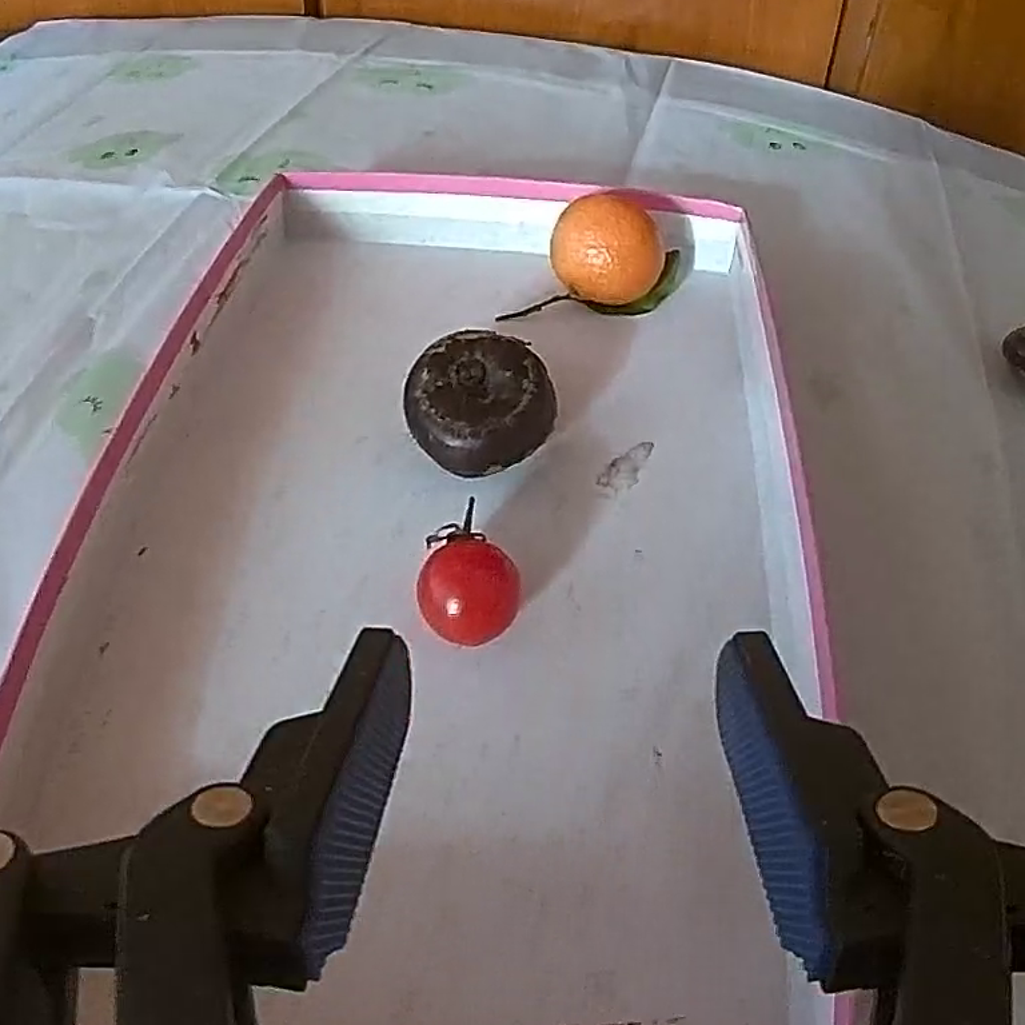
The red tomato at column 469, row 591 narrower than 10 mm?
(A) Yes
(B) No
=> B
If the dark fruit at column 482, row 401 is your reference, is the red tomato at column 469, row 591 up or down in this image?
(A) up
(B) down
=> B
